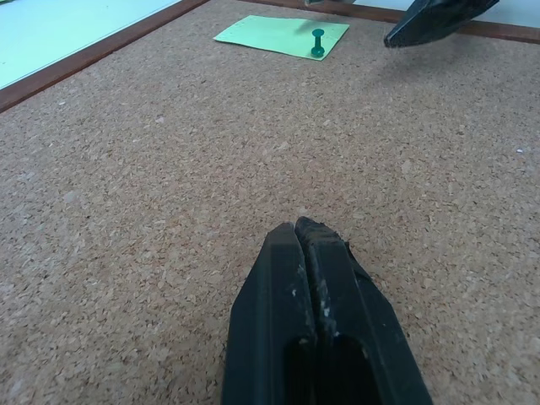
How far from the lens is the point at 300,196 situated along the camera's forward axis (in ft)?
0.391

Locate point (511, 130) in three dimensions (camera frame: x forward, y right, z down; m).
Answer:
(0.139, 0.104, -0.033)

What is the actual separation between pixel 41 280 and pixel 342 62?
174 mm

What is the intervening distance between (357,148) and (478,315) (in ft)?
0.243

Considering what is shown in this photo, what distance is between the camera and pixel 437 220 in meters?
0.109

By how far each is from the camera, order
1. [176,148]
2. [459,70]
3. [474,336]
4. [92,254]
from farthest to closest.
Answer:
[459,70] → [176,148] → [92,254] → [474,336]

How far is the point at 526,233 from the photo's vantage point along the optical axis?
4.12 inches

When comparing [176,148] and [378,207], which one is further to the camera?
[176,148]

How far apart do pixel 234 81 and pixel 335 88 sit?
5.3 cm

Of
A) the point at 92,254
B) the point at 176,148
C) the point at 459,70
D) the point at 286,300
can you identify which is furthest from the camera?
the point at 459,70

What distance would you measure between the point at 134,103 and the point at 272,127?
0.074m

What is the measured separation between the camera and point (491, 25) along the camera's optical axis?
20.7cm

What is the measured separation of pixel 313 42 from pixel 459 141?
0.112 meters

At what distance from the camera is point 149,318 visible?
92 mm

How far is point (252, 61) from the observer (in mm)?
190

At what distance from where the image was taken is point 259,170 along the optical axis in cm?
12.9

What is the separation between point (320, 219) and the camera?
112 mm

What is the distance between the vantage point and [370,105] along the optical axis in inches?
6.13

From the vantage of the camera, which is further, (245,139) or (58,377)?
(245,139)

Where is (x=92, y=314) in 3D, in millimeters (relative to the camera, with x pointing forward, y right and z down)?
(93, -51, 31)

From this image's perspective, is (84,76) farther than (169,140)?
Yes

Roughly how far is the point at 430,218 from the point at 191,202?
0.272ft

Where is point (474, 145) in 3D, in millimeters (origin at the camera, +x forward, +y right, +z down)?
(134, 84, -25)
